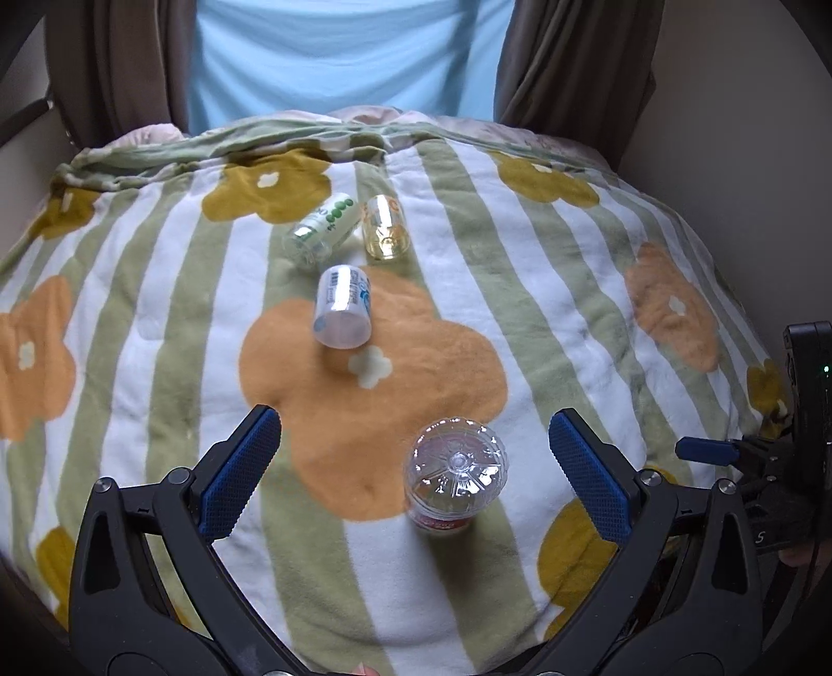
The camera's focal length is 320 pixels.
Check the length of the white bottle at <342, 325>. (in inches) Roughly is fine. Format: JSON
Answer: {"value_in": 4}
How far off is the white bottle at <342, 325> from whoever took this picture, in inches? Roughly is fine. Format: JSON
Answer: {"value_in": 12}
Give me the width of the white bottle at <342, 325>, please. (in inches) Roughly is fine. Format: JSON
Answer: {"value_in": 2}
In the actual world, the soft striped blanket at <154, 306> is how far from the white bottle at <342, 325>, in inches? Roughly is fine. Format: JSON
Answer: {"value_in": 11}
